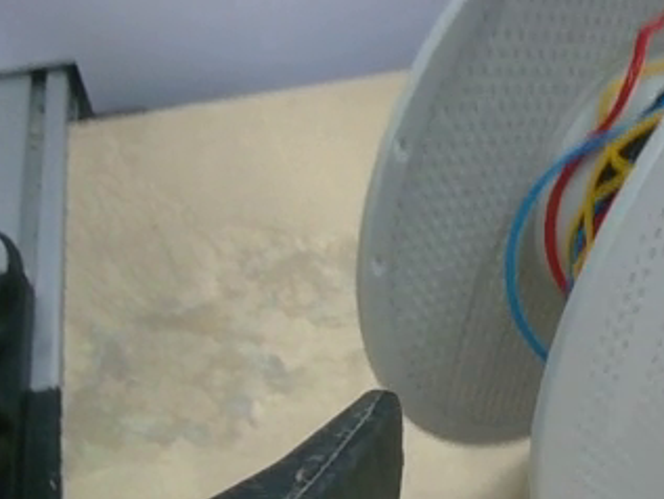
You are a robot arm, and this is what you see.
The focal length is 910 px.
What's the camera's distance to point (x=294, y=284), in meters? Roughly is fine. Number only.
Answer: 0.41
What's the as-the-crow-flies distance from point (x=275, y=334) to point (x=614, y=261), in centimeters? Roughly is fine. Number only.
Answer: 23
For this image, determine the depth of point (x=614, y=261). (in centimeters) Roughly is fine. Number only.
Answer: 17
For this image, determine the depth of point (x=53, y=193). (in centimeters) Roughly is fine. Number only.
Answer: 48
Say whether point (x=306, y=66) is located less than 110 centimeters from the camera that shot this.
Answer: Yes
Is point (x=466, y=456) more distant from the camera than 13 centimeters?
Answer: Yes
